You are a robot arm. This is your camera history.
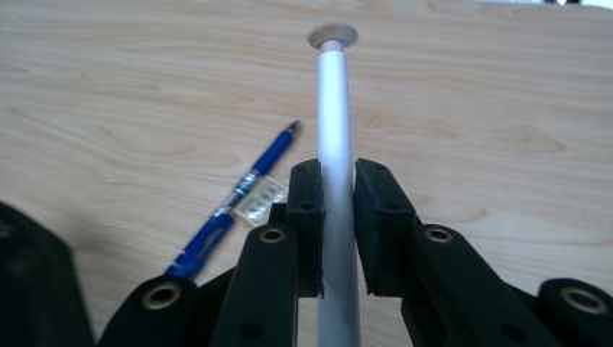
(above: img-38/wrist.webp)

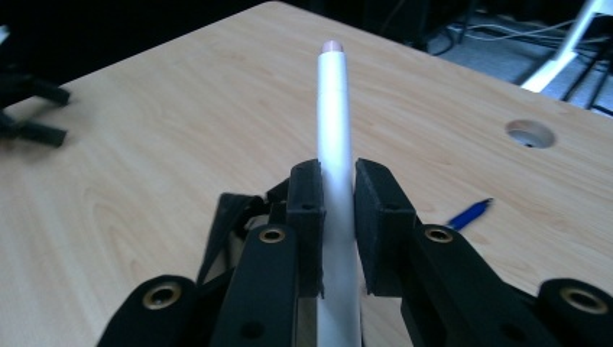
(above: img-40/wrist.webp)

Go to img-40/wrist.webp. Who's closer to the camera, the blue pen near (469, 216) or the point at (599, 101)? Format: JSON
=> {"value": "blue pen near (469, 216)"}
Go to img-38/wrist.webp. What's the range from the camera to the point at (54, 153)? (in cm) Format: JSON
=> {"value_cm": 26.2}
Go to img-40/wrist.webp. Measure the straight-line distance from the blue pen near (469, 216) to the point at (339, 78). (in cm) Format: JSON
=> {"value_cm": 20.2}
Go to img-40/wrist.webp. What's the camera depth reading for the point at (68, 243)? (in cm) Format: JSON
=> {"value_cm": 28.9}
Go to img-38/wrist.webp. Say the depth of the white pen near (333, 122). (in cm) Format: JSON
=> {"value_cm": 12.4}
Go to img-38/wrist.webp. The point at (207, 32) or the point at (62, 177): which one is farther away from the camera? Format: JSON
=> {"value": "point at (207, 32)"}
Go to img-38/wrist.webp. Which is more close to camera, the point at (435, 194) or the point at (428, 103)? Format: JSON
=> {"value": "point at (435, 194)"}
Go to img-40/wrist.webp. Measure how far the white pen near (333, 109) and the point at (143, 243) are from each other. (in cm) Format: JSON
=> {"value_cm": 24.0}
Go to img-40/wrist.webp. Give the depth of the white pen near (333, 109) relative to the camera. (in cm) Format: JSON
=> {"value_cm": 12.7}
